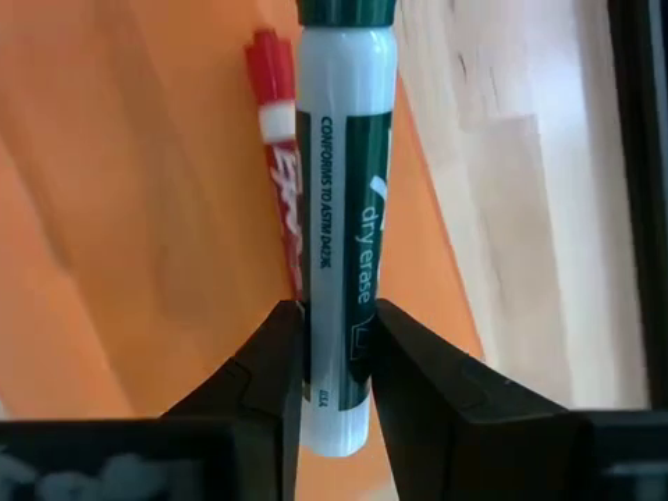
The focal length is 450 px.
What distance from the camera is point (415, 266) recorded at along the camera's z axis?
0.701 feet

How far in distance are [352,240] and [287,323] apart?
22mm

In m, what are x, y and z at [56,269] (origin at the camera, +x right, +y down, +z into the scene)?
(-0.103, 0.007, 0.159)

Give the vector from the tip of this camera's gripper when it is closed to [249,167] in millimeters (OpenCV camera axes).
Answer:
(-36, -51, 71)

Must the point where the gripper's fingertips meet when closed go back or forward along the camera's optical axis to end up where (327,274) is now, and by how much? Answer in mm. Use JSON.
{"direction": "back", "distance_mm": 24}

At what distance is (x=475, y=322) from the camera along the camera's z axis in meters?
0.229

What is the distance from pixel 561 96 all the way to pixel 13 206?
0.249 m

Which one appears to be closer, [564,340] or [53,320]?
[53,320]

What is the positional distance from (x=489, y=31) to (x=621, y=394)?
21.4cm

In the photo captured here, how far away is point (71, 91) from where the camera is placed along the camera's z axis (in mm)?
155

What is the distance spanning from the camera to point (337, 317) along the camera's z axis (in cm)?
8.9

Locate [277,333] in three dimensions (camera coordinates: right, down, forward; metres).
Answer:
(-0.011, 0.016, 0.085)

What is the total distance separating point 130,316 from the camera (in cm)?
17.1

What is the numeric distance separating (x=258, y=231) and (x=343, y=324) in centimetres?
10.3

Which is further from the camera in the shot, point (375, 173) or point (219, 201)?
point (219, 201)

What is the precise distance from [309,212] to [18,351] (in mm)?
142

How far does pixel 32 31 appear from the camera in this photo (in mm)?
149

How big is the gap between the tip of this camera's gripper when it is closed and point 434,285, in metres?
0.118

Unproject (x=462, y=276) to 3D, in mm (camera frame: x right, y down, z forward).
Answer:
(62, 12, 224)

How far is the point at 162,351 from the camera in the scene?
0.176 meters

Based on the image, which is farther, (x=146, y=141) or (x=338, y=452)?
(x=146, y=141)

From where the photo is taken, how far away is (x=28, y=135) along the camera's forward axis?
15.1 cm

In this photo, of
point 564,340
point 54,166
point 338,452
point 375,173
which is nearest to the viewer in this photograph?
point 375,173

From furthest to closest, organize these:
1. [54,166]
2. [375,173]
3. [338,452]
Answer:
1. [54,166]
2. [338,452]
3. [375,173]

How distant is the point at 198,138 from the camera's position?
17.3cm

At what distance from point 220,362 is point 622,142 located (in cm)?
23.4

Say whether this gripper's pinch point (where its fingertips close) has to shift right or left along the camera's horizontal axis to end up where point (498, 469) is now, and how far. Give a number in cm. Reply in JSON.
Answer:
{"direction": "right", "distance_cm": 1.7}
